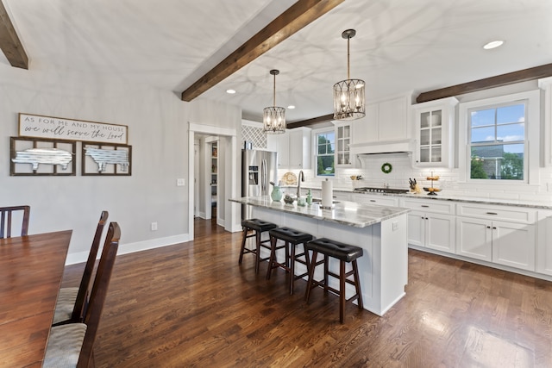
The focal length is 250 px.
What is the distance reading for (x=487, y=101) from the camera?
3.68m

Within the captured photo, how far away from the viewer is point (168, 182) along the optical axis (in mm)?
4219

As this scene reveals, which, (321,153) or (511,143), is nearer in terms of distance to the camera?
(511,143)

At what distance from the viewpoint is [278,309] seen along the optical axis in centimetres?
230

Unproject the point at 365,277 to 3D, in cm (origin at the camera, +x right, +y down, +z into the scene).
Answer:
(84, 88, 236)

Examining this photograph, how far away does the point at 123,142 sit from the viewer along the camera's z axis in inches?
147

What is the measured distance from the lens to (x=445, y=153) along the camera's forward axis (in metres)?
3.90

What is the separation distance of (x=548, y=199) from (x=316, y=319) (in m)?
3.50

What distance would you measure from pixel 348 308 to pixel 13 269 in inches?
95.0

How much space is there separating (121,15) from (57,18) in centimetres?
59

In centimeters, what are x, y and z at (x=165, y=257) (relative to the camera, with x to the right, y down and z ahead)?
(-161, 106, 366)

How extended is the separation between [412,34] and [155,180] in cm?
392

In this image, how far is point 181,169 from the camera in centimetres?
436

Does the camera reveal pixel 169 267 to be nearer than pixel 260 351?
No

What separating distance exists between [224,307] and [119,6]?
8.98 feet

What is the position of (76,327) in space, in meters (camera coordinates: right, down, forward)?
(-0.97, 0.70, 1.23)

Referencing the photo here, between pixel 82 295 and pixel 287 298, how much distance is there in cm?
169

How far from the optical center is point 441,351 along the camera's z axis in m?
1.78

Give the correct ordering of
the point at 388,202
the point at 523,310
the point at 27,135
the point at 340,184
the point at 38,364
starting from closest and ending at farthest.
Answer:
the point at 38,364 < the point at 523,310 < the point at 27,135 < the point at 388,202 < the point at 340,184

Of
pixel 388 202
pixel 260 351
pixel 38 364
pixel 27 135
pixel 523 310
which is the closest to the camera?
pixel 38 364

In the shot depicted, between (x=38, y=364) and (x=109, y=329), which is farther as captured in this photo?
(x=109, y=329)

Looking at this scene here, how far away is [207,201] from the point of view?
6.49 meters

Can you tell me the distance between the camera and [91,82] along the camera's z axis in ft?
11.4
